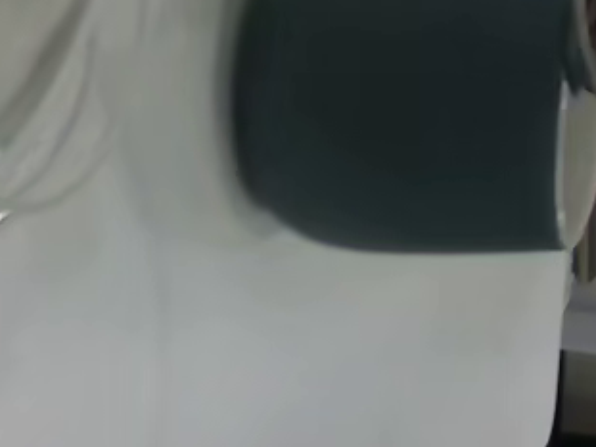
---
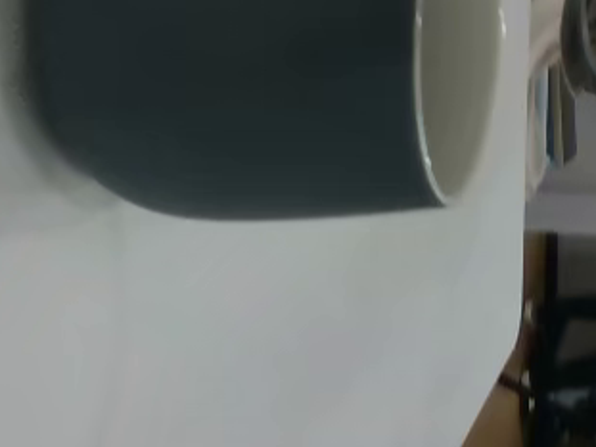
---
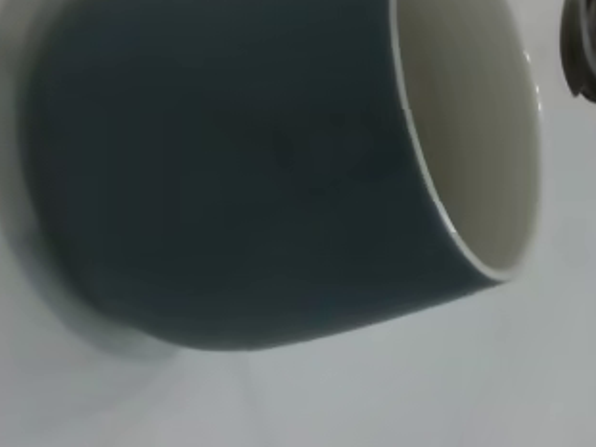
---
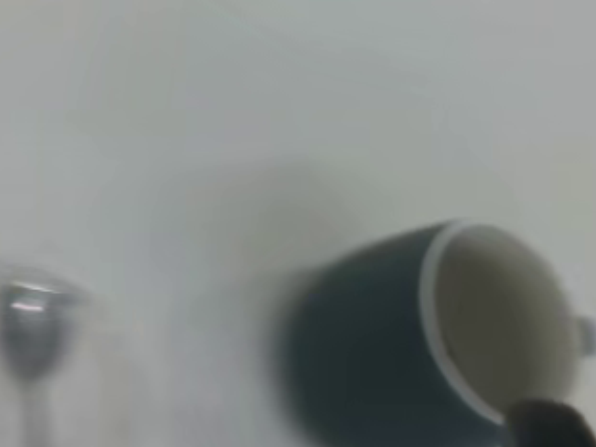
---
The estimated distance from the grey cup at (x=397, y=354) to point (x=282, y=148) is 0.139 meters.
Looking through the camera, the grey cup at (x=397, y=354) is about 0.408 meters away.
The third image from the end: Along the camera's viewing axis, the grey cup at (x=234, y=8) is 0.226 meters out.
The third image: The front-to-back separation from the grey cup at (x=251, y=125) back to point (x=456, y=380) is 0.222 meters.
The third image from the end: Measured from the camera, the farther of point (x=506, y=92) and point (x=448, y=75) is point (x=506, y=92).
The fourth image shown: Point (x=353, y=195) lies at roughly 0.529 meters from the camera.
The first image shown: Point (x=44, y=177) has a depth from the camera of 0.255 meters.
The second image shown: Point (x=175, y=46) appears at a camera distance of 0.233 meters.
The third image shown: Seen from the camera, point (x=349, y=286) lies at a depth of 0.221 meters.
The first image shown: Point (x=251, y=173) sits 0.319 meters from the camera.
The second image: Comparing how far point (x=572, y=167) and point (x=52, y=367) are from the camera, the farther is point (x=572, y=167).
